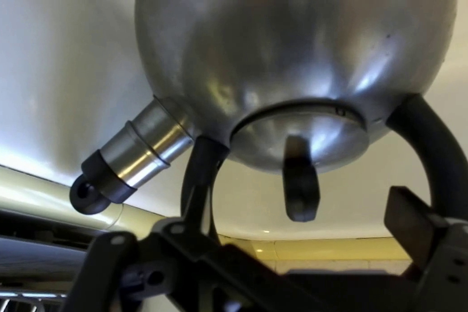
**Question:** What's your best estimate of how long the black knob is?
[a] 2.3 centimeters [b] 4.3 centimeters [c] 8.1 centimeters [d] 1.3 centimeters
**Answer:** b

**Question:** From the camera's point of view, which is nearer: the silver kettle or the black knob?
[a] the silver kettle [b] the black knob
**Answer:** a

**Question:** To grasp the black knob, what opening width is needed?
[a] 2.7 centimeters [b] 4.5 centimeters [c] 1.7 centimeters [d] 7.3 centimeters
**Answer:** c

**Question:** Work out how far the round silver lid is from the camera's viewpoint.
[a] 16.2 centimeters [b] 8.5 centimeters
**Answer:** a

